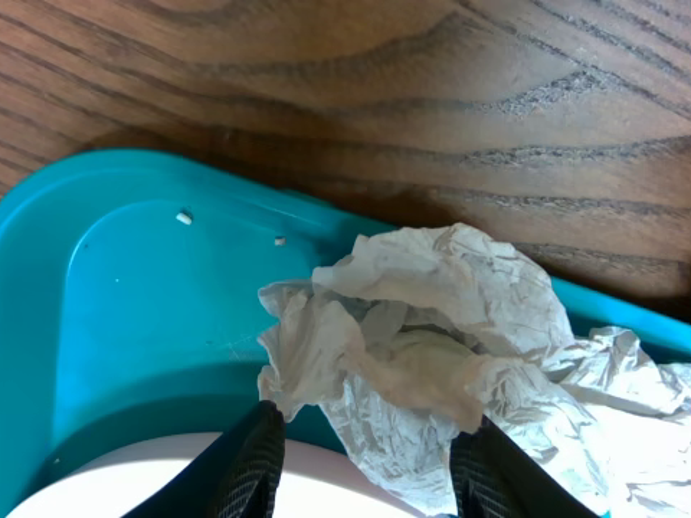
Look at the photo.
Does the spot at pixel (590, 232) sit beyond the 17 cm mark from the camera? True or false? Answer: False
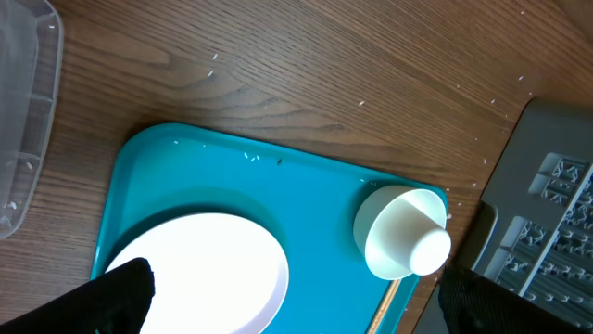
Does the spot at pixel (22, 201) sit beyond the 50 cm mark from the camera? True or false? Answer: False
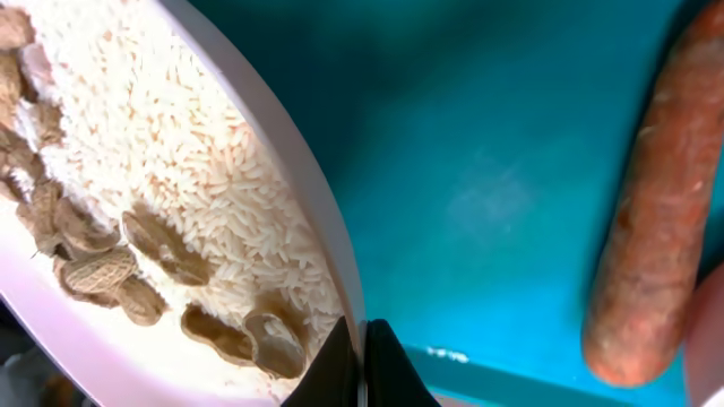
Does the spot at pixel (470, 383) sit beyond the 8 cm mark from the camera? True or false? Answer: True
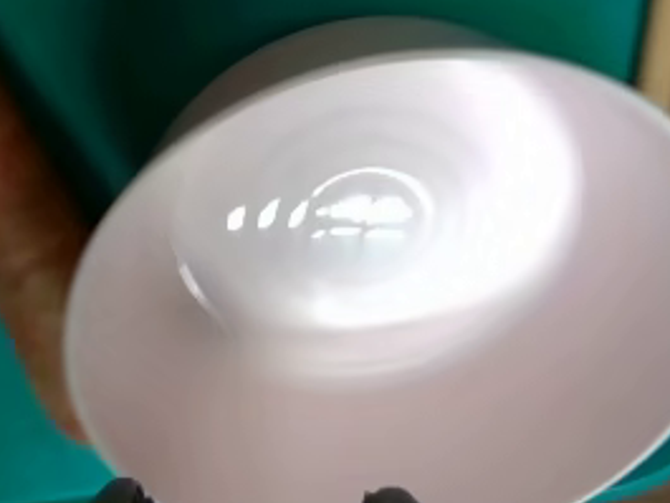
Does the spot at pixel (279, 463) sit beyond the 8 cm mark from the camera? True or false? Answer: True
